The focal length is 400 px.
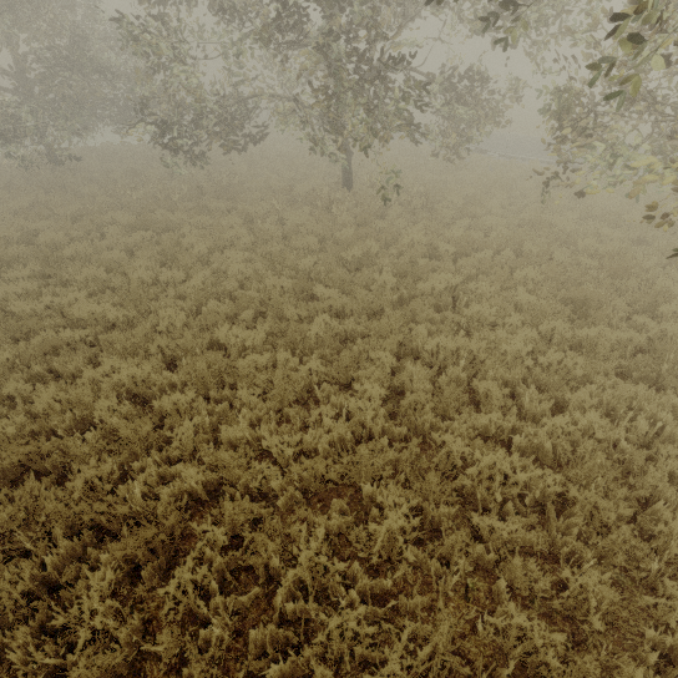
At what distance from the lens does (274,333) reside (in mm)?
7811

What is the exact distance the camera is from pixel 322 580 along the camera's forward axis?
152 inches

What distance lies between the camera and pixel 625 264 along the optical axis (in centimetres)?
909

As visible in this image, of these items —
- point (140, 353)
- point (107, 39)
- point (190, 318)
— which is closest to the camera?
point (140, 353)

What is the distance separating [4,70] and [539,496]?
965 inches

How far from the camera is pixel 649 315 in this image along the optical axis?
7.89 metres

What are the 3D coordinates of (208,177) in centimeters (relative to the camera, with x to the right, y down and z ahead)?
(-560, -696, 1814)

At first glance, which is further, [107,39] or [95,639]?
[107,39]

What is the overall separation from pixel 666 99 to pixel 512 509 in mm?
9559

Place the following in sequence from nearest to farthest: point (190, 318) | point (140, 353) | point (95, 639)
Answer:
point (95, 639) < point (140, 353) < point (190, 318)

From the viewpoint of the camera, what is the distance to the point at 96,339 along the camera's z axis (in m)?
8.03

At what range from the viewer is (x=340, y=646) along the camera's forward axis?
10.7 ft

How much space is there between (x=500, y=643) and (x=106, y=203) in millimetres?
17415

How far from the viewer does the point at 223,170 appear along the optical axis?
65.8ft

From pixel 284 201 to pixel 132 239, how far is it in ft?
18.1

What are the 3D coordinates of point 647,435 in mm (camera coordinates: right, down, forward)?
(4222, 1324, 5156)

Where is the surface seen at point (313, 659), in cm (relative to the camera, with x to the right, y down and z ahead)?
(-21, 266, 316)

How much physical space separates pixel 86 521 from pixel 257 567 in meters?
1.91

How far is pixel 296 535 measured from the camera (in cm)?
442

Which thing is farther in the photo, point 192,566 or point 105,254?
point 105,254

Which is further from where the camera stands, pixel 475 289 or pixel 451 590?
pixel 475 289

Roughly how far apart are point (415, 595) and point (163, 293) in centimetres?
793

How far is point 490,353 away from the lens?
22.5ft
